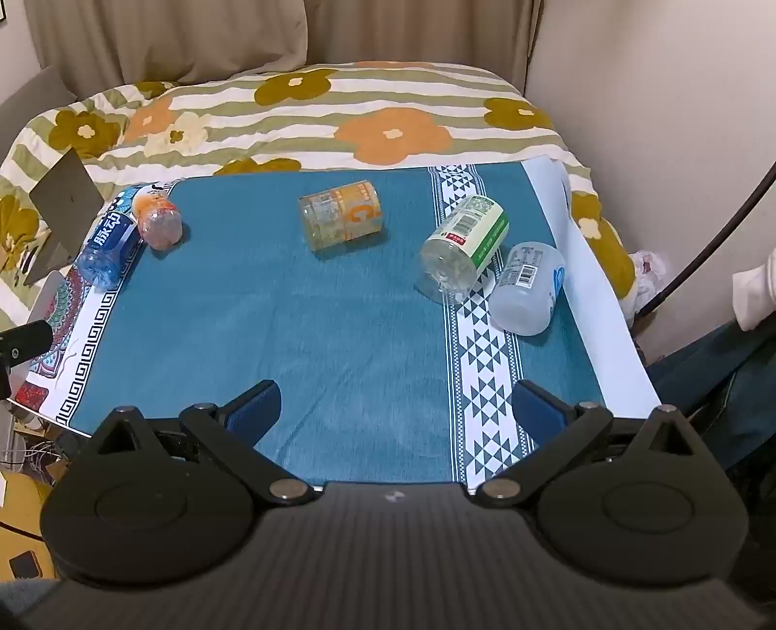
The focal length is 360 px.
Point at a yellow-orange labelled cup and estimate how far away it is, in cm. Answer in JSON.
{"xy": [342, 216], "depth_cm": 35.2}
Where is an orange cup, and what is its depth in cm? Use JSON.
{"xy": [158, 221], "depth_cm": 35.3}
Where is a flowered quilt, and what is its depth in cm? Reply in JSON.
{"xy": [315, 112], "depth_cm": 90.5}
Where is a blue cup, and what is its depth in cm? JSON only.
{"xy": [109, 245], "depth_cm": 32.8}
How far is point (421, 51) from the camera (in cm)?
122.2
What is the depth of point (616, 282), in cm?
55.2
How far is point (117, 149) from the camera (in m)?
0.887
